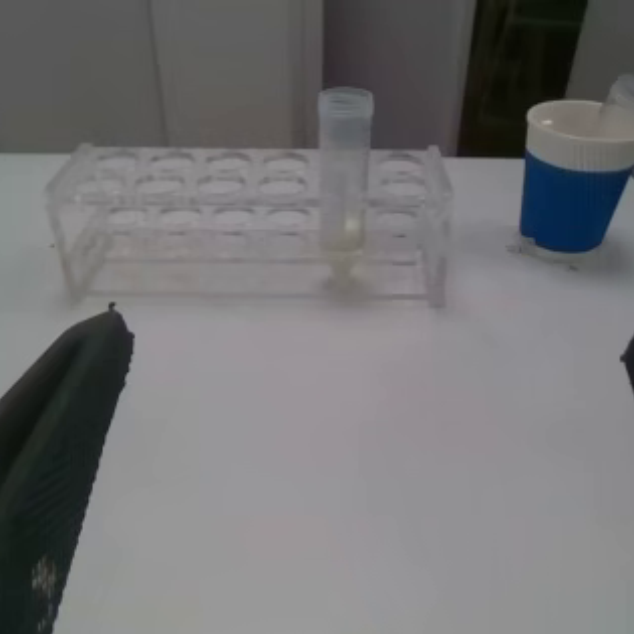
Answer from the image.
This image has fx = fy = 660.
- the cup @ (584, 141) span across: 6.2 centimeters
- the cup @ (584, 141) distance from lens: 39.6 centimeters
